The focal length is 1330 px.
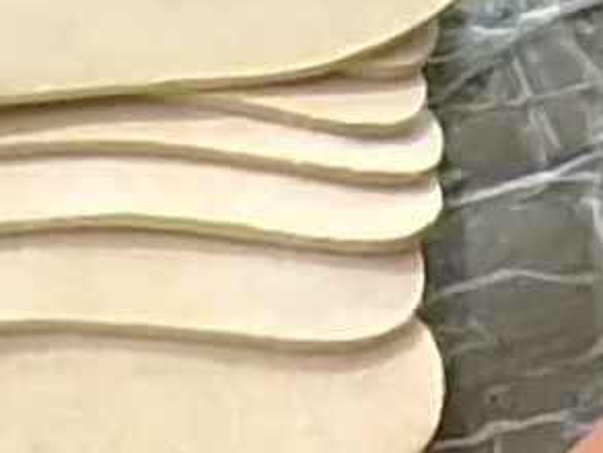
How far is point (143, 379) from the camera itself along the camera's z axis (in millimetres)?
373

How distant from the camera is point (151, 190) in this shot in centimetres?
39.4

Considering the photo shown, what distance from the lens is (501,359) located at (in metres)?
0.408

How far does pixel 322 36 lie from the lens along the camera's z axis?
43.3 cm

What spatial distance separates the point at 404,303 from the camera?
1.279ft

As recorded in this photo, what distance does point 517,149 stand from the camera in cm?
45.6

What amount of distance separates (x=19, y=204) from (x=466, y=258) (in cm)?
14.1

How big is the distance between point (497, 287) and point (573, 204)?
0.043 m

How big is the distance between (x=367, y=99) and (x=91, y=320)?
4.77 inches

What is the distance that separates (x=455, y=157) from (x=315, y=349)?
104mm

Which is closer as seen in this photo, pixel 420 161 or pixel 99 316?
pixel 99 316

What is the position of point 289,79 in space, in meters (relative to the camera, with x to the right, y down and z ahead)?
(-0.004, -0.047, 0.423)

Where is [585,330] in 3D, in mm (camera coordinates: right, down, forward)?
(86, 31, 415)

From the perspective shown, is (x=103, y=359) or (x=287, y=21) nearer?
(x=103, y=359)

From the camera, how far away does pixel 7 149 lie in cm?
39.7

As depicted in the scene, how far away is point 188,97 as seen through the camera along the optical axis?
1.360 ft

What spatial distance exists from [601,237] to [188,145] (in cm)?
13.7

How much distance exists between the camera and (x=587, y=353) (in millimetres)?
412

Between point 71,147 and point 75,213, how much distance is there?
24 mm

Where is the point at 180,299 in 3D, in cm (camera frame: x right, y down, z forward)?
(-3.4, 2.1, 37.7)

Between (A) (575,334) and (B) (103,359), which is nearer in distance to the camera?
(B) (103,359)
